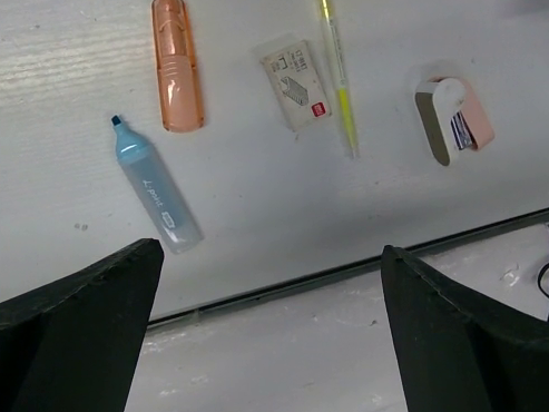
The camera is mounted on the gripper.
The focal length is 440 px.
- How far away does the spot at [190, 267] sit from the point where this was shot (inches)?
- 13.0 inches
- depth check: the spot at [479, 121] beyond the spot at [528, 380]?
- yes
- Distance of the spot at [117, 237] from the lens (inches)?
- 12.4 inches
- Find the depth of the spot at [133, 196]. Report lengths in inches.
- 12.1 inches
- Is the gap between the camera and the spot at [531, 179] smaller than 20 inches?
- yes
- Estimate depth: the spot at [535, 59]. Report lengths in inches.
- 13.0 inches
- How far apart, point to point, are the spot at [535, 59] and the spot at [117, 237] (inches)?
- 13.5 inches
- Quick check: how far is the spot at [531, 179] from the spot at [190, 267] (inches)?
- 11.4 inches
